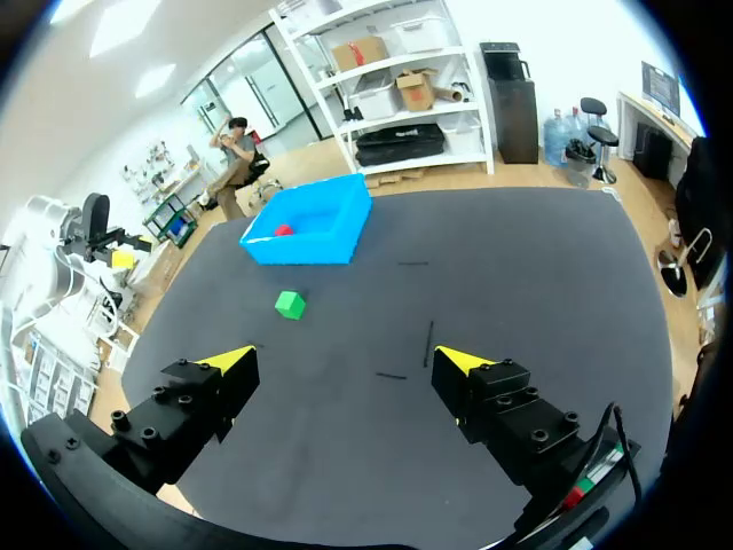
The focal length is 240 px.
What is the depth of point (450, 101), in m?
1.265
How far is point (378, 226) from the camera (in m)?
0.427
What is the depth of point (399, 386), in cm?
23.9
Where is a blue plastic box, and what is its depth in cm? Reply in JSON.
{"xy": [326, 212], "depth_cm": 51.8}
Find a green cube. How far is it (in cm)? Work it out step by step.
Pixel: (291, 304)
Edges: (279, 299), (304, 310)
Apparent span = √((304 − 279)² + (310 − 299)²) = 27 px
True span ≈ 4.2 cm
Distance from the camera = focal length × true span ÷ apparent span = 240 × 4.2 ÷ 27 = 37.3 cm
